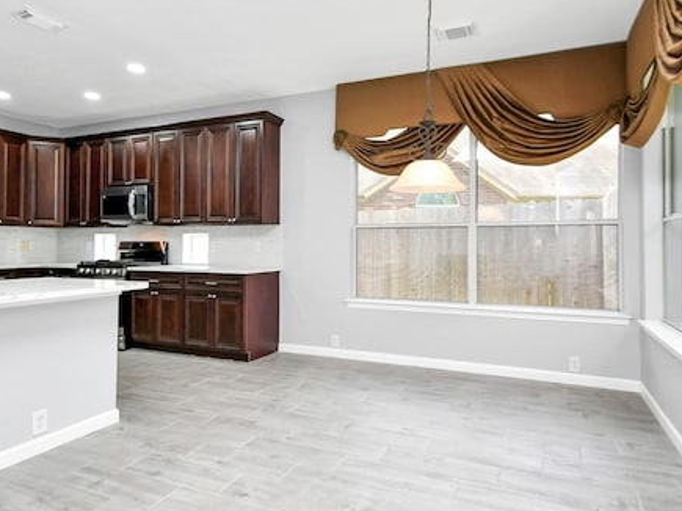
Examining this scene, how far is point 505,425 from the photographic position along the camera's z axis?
10.4ft

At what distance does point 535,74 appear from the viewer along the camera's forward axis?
13.3 feet

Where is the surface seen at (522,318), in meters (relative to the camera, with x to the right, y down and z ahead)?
(1.60, 0.55, 4.19)

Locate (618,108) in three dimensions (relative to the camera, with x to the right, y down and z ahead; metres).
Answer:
(2.19, -1.16, 3.69)

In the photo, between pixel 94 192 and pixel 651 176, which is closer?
pixel 651 176

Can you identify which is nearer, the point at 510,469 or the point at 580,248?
the point at 510,469

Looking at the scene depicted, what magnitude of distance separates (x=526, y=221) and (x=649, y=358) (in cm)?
143

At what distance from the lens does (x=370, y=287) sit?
4952 millimetres

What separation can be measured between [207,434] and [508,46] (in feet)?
12.2

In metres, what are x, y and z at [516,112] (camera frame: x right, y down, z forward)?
(1.52, -1.24, 4.05)

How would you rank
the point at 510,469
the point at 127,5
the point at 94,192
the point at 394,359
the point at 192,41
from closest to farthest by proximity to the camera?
the point at 510,469, the point at 127,5, the point at 192,41, the point at 394,359, the point at 94,192

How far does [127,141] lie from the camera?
5.78m

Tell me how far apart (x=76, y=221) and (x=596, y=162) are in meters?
6.05

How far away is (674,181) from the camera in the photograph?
3308 millimetres

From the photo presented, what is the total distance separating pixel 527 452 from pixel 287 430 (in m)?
1.47

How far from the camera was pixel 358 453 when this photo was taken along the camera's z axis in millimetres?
2811

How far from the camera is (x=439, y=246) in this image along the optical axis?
4.63 m

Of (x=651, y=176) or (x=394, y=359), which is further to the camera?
(x=394, y=359)

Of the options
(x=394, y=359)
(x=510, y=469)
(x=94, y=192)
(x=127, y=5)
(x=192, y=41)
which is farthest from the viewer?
(x=94, y=192)

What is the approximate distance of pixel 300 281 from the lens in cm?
520

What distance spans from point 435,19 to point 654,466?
3.15m

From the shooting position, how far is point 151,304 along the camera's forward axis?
5.28m

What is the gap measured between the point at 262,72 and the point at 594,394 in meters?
4.04
